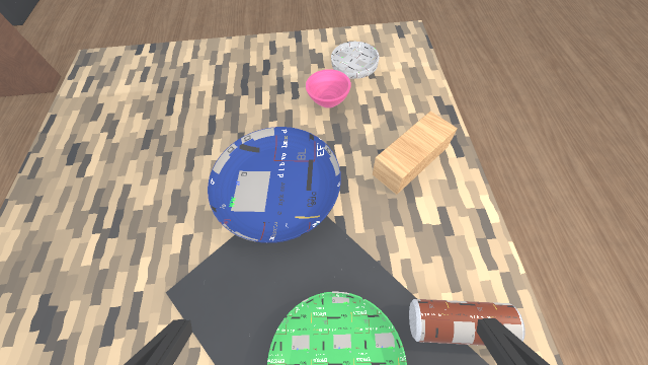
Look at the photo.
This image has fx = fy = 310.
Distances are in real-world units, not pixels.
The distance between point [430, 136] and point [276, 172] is 0.283 m.
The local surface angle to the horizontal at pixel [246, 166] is 1 degree.
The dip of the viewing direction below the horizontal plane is 60 degrees.
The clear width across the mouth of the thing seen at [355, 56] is 0.103 m.
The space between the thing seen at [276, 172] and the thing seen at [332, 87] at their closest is 0.071 m.
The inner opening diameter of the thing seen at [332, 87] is 0.082 m.
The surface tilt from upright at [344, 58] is 90 degrees.
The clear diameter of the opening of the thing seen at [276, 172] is 0.228 m.
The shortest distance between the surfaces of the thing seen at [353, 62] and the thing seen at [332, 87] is 0.044 m.
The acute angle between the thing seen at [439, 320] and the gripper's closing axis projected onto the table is 3 degrees.
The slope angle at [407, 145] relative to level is 0 degrees.
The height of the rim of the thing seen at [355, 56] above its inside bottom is 0.013 m.
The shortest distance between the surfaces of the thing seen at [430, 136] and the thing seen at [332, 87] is 0.145 m.
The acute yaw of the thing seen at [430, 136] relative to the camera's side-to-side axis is 43 degrees.
